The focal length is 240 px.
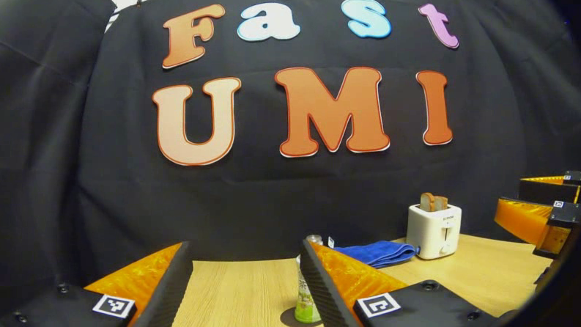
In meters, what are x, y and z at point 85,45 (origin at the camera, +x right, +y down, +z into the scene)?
(-0.861, -0.572, 0.589)

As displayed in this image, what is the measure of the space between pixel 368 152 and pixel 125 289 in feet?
2.40

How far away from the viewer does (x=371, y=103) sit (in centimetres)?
72.0

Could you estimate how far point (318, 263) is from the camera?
0.13 meters

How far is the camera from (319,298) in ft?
0.36

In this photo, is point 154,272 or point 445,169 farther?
point 445,169

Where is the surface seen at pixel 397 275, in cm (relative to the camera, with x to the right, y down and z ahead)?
(31.0, 34.9, 53.0)

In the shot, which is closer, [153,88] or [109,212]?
[109,212]

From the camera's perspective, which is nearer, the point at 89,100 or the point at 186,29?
the point at 89,100

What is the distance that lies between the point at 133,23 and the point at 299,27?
808 mm

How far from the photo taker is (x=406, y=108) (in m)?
0.73

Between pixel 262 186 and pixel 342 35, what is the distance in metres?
0.69

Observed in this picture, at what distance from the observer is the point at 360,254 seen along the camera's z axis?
65.1cm

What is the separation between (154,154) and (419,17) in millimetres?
1292

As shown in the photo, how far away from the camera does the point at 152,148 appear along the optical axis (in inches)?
26.30

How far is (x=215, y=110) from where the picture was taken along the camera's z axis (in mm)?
691

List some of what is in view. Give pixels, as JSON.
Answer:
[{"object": "dark coaster", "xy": [290, 319]}]

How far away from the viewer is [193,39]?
0.75 m
